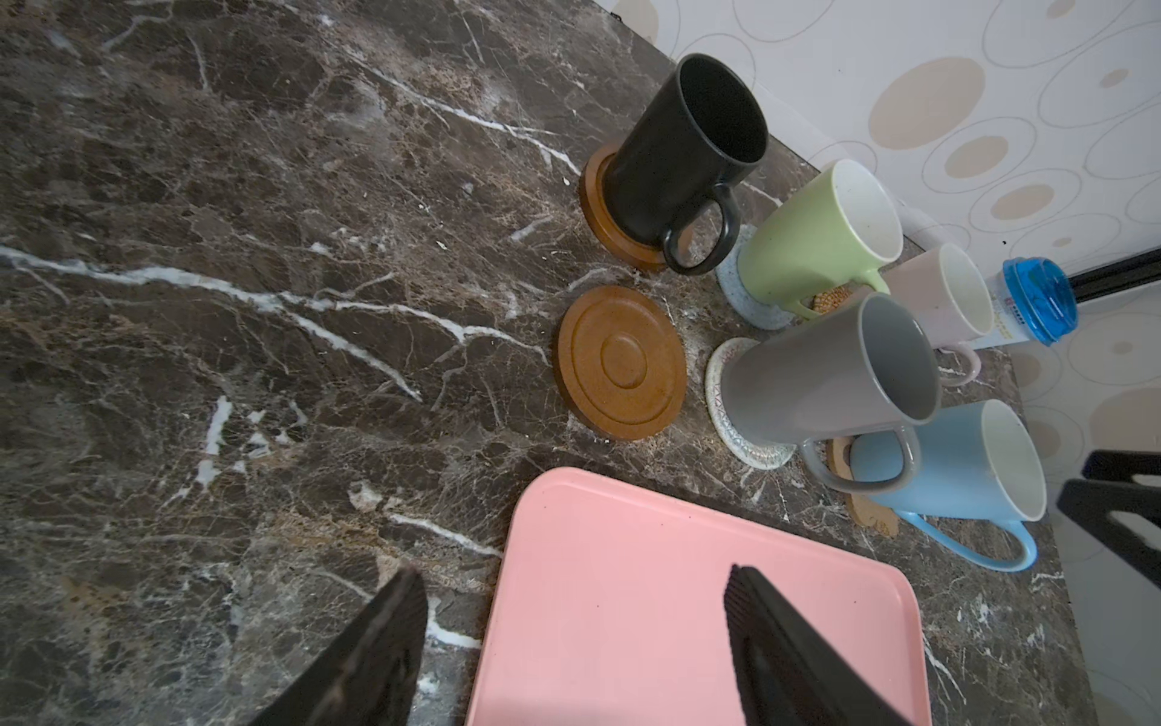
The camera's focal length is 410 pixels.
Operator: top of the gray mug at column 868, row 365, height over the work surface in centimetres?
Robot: 12.1 cm
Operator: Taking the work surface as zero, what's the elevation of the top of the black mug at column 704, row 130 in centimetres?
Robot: 10.5 cm
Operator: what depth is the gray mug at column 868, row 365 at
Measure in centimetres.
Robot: 23.0 cm
